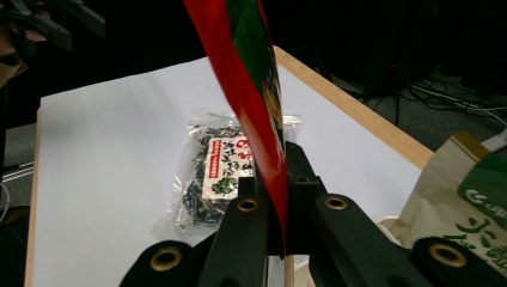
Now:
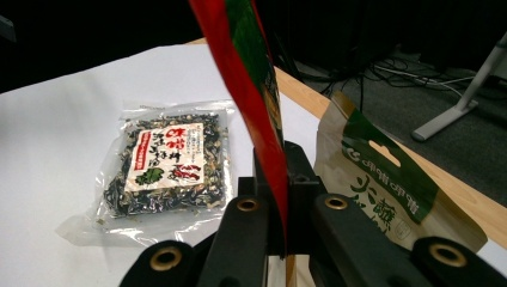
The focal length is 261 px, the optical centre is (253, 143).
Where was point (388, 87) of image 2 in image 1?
[425, 109]
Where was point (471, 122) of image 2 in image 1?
out of view
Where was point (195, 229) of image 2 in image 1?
hidden
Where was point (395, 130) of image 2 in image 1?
hidden
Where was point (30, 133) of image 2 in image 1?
[104, 129]
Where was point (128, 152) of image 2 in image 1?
[202, 159]
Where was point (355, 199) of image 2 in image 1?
[461, 238]
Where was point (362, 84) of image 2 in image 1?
[398, 103]
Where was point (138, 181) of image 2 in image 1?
[214, 189]
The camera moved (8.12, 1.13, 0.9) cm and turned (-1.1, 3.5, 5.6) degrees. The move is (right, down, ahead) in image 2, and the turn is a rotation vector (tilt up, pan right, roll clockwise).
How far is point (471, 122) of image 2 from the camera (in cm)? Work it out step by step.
In image 1: out of view, so can't triangulate
Depth by eye: about 139.4 cm
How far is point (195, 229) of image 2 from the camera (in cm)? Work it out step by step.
In image 1: hidden, so can't triangulate
Depth by eye: about 28.5 cm
